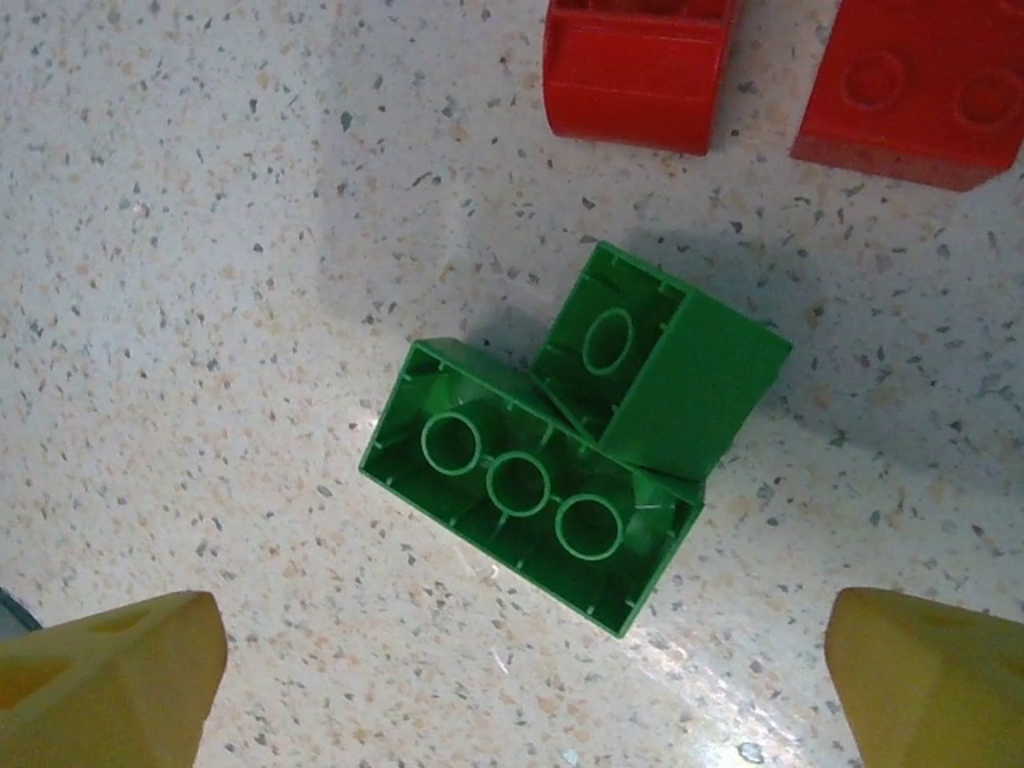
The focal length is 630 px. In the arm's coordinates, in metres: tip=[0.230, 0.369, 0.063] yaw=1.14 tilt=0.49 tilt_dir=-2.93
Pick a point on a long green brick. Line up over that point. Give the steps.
Long green brick: at (527, 490)
Going straight down, the gripper lands at: (569, 558)
Offset right in the image ≈ -0.010 m
Offset up in the image ≈ 0.012 m
Image right, in the arm's axes = (cos(yaw), sin(yaw)) = (cos(1.14), sin(1.14)) = (0.418, 0.909)
Image up, in the arm's axes = (-sin(yaw), cos(yaw)) = (-0.909, 0.418)
Move = offset right · image right + offset up · image up = -0.010 · (0.418, 0.909) + 0.012 · (-0.909, 0.418) = (-0.015, -0.004) m
New position = tip + move = (0.230, 0.369) + (-0.015, -0.004) = (0.215, 0.365) m
Length of the move = √((-0.015)² + (-0.004)²) = 0.016 m
Lined up before moving (within 0.02 m)? 0.016 < 0.02, so yes
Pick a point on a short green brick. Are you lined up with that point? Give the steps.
Short green brick: at (680, 378)
Going straight down, the gripper lands at: (569, 558)
Offset right in the image ≈ 0.021 m
Offset up in the image ≈ 0.035 m
Image right, in the arm's axes = (cos(yaw), sin(yaw)) = (cos(1.14), sin(1.14)) = (0.418, 0.909)
Image up, in the arm's axes = (-sin(yaw), cos(yaw)) = (-0.909, 0.418)
Move = offset right · image right + offset up · image up = 0.021 · (0.418, 0.909) + 0.035 · (-0.909, 0.418) = (-0.023, 0.034) m
New position = tip + move = (0.230, 0.369) + (-0.023, 0.034) = (0.207, 0.403) m
Length of the move = √((-0.023)² + 0.034²) = 0.041 m
Lined up (within 0.02 m)? 0.041 ≥ 0.02, so no
